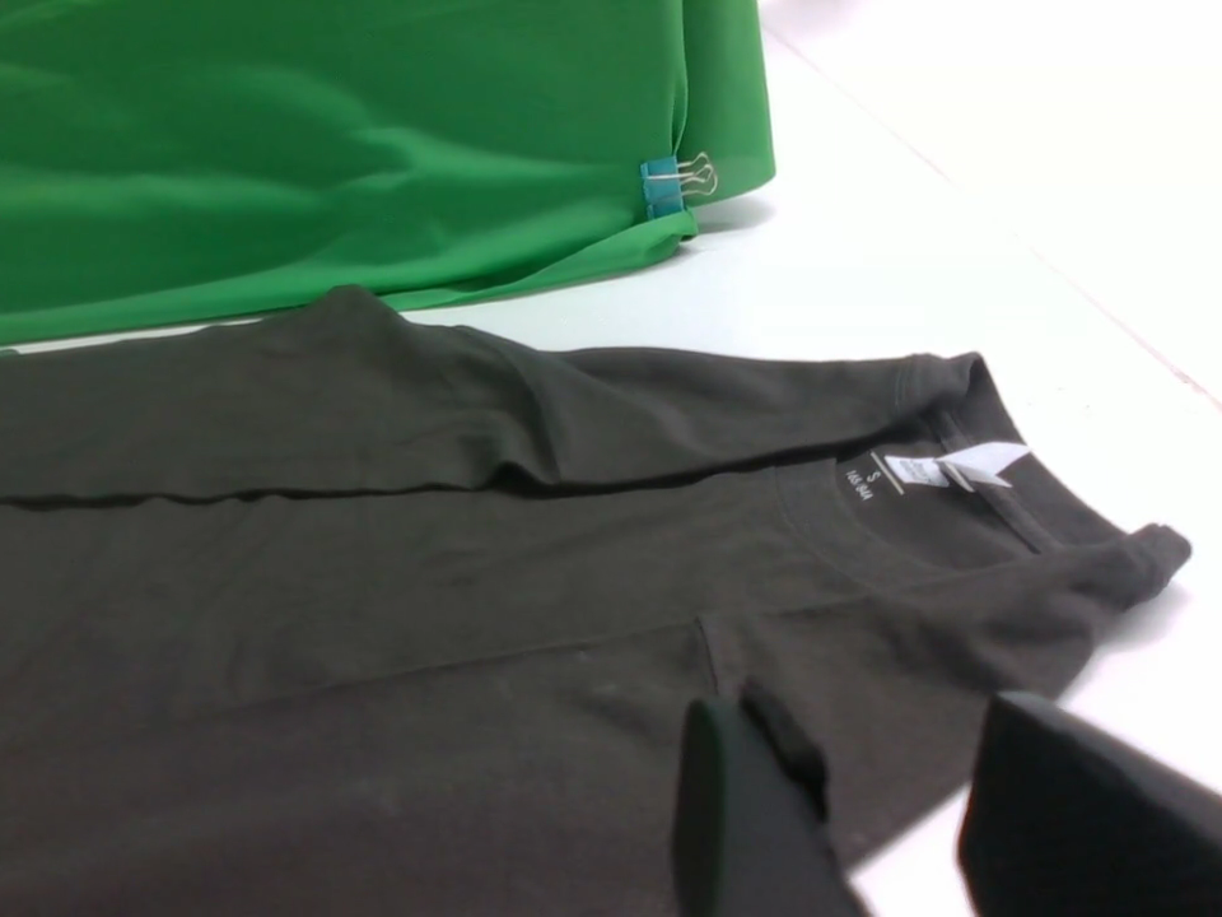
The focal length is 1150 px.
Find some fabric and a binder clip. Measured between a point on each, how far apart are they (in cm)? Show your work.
Fabric: at (225, 619), depth ~ 40.5 cm
Binder clip: at (677, 180), depth ~ 63.8 cm
Offset across the image ~ 29.7 cm
Depth offset = 63.8 - 40.5 = 23.3 cm
Distance = sqrt(offset across the image**2 + depth offset**2) = sqrt(29.7**2 + 23.3**2) = 37.7 cm
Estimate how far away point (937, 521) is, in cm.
39.6
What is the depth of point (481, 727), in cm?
34.5
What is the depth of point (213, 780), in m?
0.345
